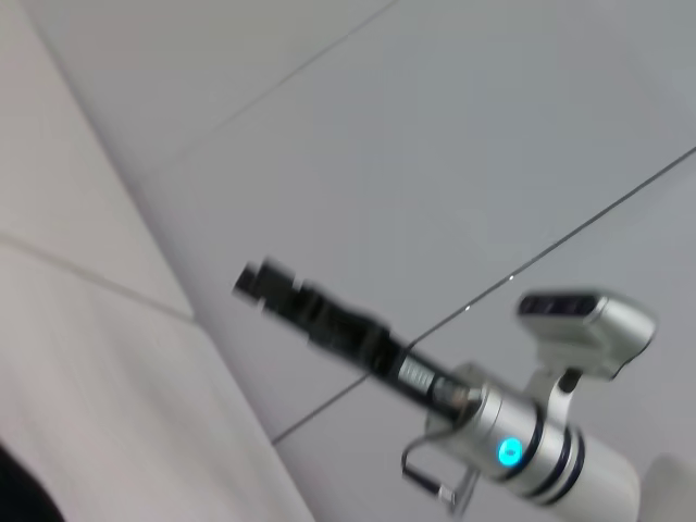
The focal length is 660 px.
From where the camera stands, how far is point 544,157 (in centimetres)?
79.3

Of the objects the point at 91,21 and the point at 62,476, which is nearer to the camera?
the point at 62,476

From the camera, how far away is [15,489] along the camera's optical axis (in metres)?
0.300

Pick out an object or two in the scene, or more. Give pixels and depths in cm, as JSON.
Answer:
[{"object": "shirt", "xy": [16, 495], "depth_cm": 29.9}]

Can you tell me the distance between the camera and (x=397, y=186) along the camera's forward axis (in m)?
0.816

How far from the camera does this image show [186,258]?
2.781 feet

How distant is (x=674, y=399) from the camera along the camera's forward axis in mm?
724

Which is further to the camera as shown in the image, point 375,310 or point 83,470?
point 375,310

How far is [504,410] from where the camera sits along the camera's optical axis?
0.434 metres

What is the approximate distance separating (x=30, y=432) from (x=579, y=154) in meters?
0.657

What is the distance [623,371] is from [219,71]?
2.034 ft

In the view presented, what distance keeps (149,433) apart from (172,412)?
0.063 m

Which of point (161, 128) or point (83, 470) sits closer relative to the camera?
point (83, 470)

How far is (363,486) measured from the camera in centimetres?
76.2

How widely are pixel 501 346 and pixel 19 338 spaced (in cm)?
52.2

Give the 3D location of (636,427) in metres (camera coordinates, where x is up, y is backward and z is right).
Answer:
(-0.177, -0.725, 0.320)

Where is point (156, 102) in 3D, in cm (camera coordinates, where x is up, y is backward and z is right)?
(21.7, -89.1, -24.6)

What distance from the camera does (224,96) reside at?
34.47 inches
